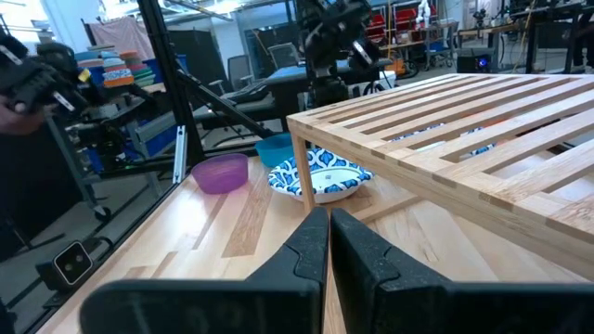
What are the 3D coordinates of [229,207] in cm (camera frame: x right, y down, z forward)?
(-12.6, 6.9, 53.8)

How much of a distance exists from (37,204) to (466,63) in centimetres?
573.6

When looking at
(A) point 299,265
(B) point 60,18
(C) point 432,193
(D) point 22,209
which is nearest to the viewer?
(A) point 299,265

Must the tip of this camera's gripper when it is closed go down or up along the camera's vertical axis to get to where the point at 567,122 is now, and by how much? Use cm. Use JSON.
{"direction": "up", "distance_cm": 4.9}

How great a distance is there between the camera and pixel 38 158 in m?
2.39

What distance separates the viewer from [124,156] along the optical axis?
85.9cm

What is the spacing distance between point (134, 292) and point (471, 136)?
0.21 m

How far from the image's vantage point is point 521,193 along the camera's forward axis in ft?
0.40

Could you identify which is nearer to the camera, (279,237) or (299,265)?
(299,265)

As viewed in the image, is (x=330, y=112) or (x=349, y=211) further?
(x=349, y=211)

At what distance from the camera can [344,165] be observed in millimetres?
579

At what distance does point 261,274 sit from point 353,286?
0.03 metres

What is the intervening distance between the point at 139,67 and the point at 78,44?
1.55m

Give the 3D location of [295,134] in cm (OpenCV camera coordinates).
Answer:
(-0.5, -3.9, 33.5)

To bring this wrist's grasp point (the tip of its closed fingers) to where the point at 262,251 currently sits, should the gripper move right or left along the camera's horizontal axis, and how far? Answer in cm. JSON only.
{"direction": "left", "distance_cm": 6.1}

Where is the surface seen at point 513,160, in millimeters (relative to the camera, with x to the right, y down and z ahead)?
(113, -4, 157)

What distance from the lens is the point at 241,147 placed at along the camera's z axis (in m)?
0.82

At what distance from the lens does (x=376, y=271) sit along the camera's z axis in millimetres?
62

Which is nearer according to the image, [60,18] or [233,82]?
[60,18]

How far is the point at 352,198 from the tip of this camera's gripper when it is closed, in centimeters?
38.9

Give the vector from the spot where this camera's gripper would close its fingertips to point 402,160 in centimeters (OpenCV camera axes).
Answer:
(5.0, -2.3, 6.8)

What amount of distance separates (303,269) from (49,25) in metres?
4.27

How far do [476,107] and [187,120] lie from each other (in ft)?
2.19

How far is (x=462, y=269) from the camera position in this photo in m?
0.31

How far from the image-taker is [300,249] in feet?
0.24

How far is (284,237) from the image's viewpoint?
1.388 feet

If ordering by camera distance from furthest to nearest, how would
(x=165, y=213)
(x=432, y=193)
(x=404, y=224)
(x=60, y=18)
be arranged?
(x=60, y=18) > (x=165, y=213) > (x=404, y=224) > (x=432, y=193)
